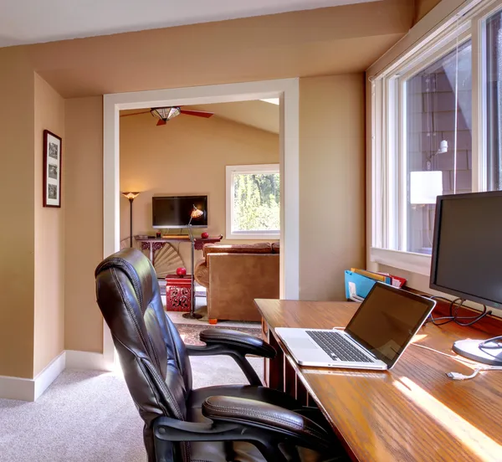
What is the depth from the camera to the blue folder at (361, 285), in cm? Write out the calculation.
Edge pixels: (344, 282), (375, 282)
Physical size across the view ≈ 19.0 cm
Apparent size = 375 - 344 = 31 px
Focal length ≈ 290 px
Distance = focal length · physical size / apparent size = 290 · 19.0 / 31 = 177.7 cm
